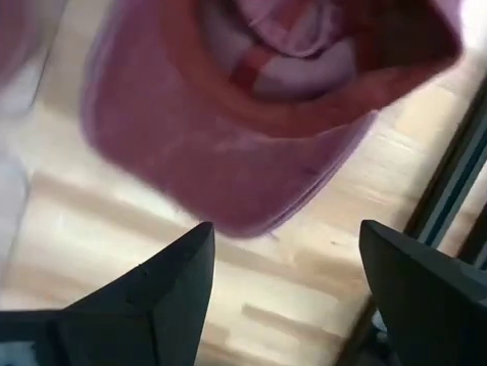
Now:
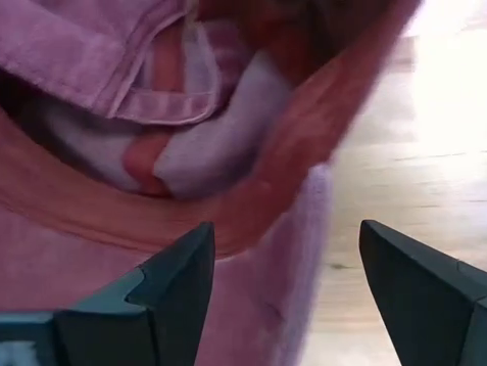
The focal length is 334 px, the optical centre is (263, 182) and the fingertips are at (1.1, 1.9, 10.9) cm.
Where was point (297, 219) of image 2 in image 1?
[351, 130]
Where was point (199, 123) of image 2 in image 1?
[294, 57]
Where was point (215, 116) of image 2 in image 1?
[306, 58]
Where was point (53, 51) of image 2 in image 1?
out of view
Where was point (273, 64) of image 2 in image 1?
[354, 49]
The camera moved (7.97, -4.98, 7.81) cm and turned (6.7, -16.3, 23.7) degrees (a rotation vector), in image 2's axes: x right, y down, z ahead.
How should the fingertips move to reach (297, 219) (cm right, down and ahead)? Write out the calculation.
In image 1: (351, 130)
Lens distortion: small
Corrected for the turn = (351, 130) rotated by (-6.7, 16.3, -23.7) degrees = (434, 110)
Disparity in x = 434 - 297 = 137 px
Pixels from centre = 434 - 263 = 171 px
Depth = (focal length · move right - pixels from centre · move ahead) / disparity = (334 · 7.97 - 171 · 7.81) / 137 = (2661.98 - 1335.51) / 137 = 1326.47 / 137 = 9.7 cm
Right of the camera = (x - centre x) · depth / focal length = (297 - 263) · 9.7 / 334 = 1.0 cm
Down from the camera = (y - centre y) · depth / focal length = (219 - 182) · 9.7 / 334 = 1.1 cm
From the fingertips = (right, down, depth) - fingertips = (1.0, 1.1, 9.7) - (1.1, 1.9, 10.9) = (-0.1, -0.8, -1.2) cm
Would the fingertips close on that exact spot? maybe
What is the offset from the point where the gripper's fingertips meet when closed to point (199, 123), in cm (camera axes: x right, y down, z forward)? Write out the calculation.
In image 1: (294, 57)
Lens distortion: small
Corrected for the turn = (294, 57) rotated by (-6.7, 16.3, -23.7) degrees = (342, 73)
Disparity in x = 342 - 199 = 143 px
Pixels from centre = 342 - 263 = 79 px
Depth = (focal length · move right - pixels from centre · move ahead) / disparity = (334 · 7.97 - 79 · 7.81) / 143 = (2661.98 - 616.99) / 143 = 2044.99 / 143 = 14.3 cm
Right of the camera = (x - centre x) · depth / focal length = (199 - 263) · 14.3 / 334 = -2.7 cm
Down from the camera = (y - centre y) · depth / focal length = (123 - 182) · 14.3 / 334 = -2.5 cm
From the fingertips = (right, down, depth) - fingertips = (-2.7, -2.5, 14.3) - (1.1, 1.9, 10.9) = (-3.8, -4.4, 3.4) cm
Would the fingertips close on that exact spot? no
